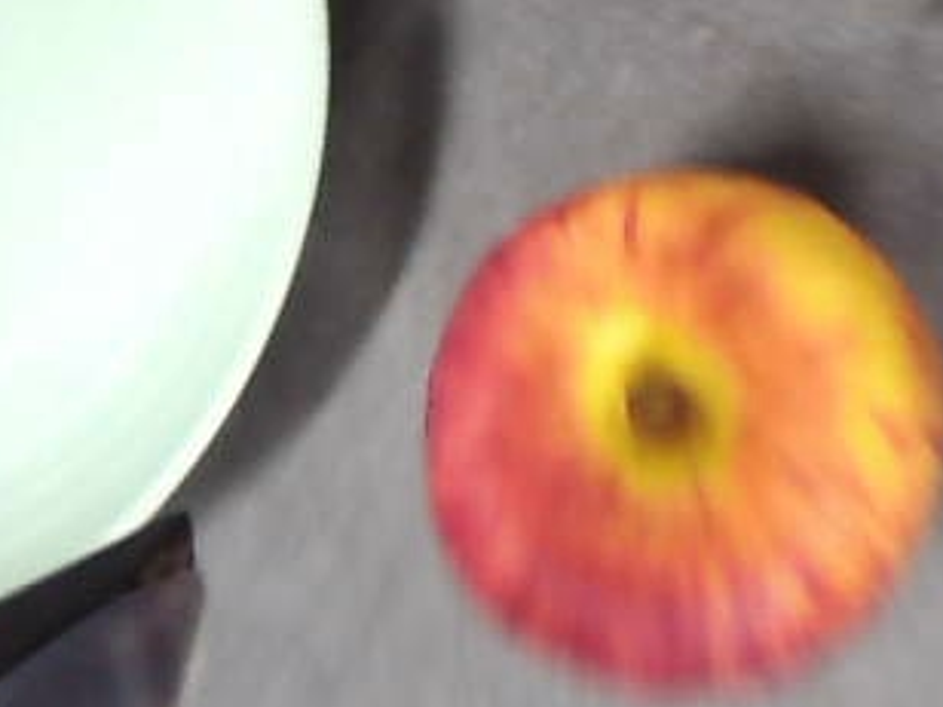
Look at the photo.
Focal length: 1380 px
Determine whether the apple is wider than 3 cm.
Yes.

Which of these two is further from the camera: the plate, the apple?
Probably the plate.

